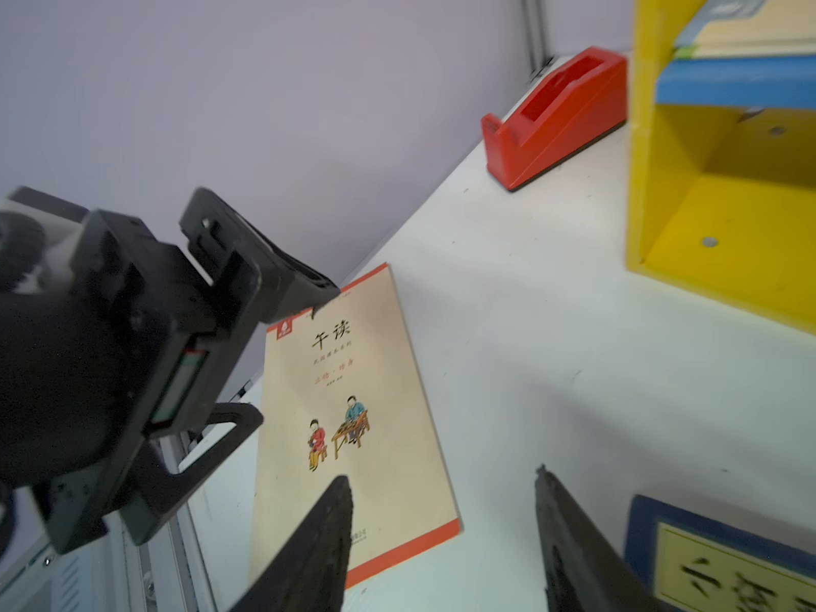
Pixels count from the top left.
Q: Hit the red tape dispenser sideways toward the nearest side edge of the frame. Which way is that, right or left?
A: Right.
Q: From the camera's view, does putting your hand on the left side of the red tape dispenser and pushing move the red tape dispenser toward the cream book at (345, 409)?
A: No.
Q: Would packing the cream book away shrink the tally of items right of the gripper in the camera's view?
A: No.
